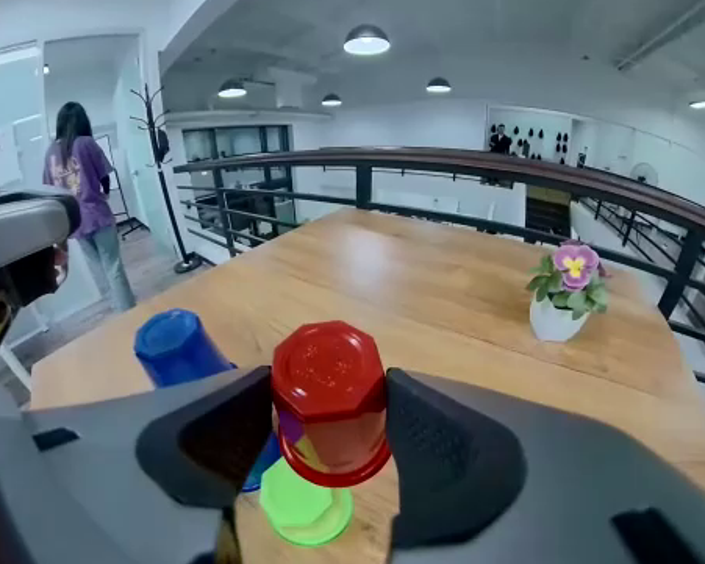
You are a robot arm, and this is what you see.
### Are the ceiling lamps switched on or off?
The ceiling lamps are switched on.

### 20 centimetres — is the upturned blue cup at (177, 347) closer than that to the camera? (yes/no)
Yes

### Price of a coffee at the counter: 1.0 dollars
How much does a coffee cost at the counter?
1.0 dollars

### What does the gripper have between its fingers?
A red cup

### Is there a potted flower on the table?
Yes, there is.

